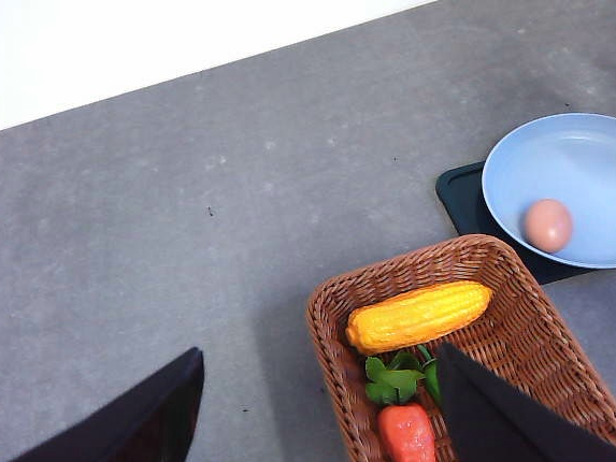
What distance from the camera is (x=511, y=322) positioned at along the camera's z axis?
1.436 feet

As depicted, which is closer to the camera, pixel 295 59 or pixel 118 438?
pixel 118 438

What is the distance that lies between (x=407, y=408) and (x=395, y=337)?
60mm

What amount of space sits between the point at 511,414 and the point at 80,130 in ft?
2.552

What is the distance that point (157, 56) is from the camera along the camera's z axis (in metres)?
0.755

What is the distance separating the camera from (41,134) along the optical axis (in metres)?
0.753

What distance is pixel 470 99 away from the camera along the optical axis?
656 millimetres

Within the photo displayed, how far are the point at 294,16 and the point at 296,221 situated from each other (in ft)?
1.201

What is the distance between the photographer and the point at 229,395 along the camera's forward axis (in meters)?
0.469

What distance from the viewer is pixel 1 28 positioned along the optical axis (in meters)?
0.664

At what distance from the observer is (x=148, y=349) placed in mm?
514

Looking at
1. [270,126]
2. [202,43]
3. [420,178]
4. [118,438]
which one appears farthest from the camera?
[202,43]

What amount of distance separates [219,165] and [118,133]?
181mm

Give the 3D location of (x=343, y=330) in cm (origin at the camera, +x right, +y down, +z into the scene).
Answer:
(3.3, 9.3, 45.4)

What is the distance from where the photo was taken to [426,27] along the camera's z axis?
2.508 ft

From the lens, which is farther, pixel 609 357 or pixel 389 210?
pixel 389 210

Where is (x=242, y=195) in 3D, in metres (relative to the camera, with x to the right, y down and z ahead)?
(-0.083, -0.045, 0.621)

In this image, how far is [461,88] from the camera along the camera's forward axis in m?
0.670

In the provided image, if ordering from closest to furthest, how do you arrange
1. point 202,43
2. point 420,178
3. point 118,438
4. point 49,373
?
point 118,438 → point 49,373 → point 420,178 → point 202,43

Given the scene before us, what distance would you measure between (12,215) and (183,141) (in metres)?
0.241

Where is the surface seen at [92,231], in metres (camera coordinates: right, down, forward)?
(-0.267, 0.001, 0.623)

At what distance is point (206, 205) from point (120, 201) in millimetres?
119

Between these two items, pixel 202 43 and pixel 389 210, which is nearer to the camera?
pixel 389 210
